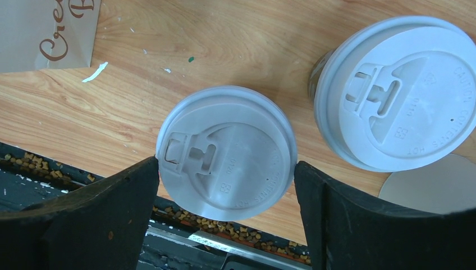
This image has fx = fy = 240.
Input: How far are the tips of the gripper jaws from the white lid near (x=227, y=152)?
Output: ~1.1 cm
